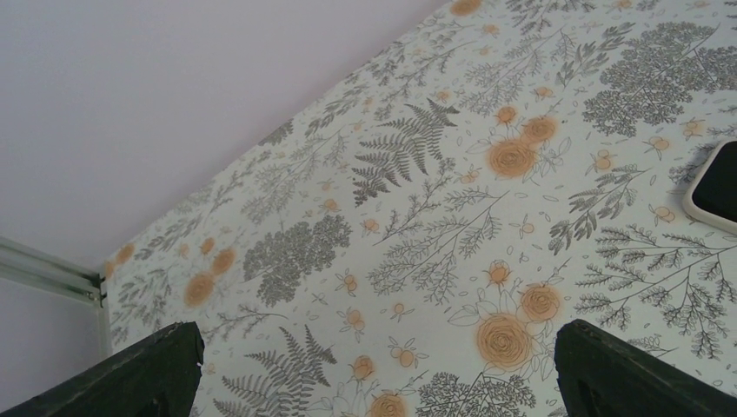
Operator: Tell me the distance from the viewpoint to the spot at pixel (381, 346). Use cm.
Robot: 31.8
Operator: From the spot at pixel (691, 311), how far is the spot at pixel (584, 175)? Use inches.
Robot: 5.1
